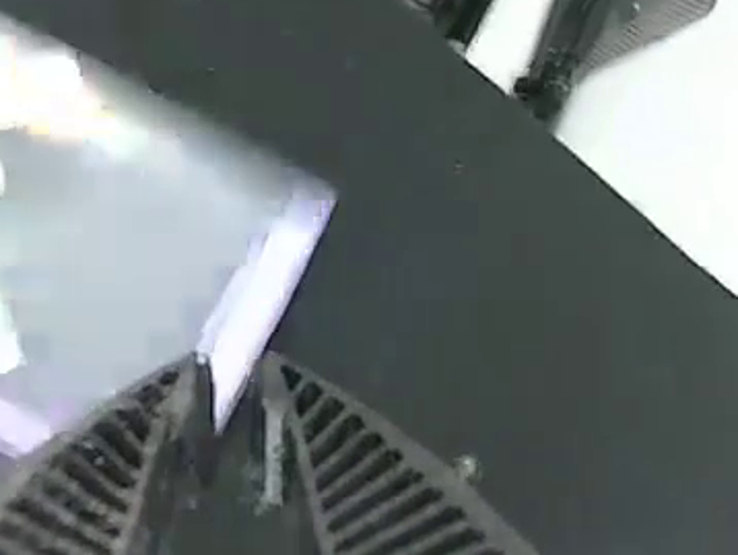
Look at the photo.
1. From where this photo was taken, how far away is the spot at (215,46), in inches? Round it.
About 14 inches
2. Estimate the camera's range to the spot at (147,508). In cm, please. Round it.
About 11 centimeters
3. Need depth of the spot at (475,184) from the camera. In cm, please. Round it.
About 41 centimeters
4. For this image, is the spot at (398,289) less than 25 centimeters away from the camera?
No
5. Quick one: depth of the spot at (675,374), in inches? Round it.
About 18 inches
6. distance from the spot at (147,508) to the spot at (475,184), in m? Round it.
About 0.32 meters
